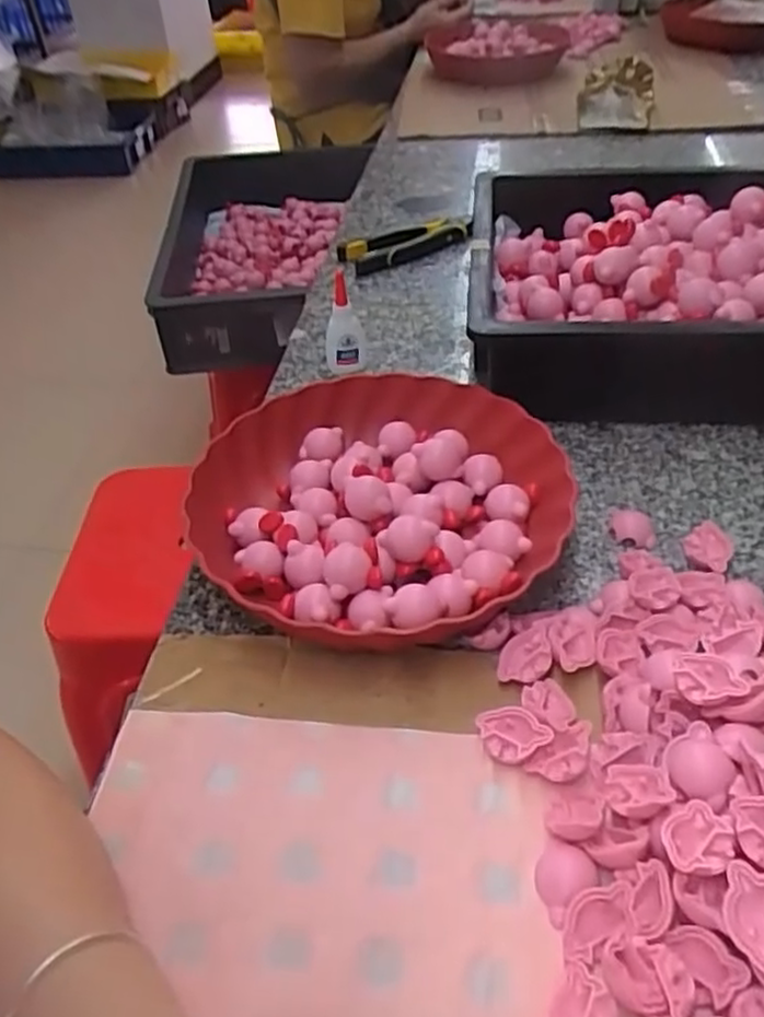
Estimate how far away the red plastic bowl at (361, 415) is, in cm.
51.2
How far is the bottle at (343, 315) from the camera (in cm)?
66.3
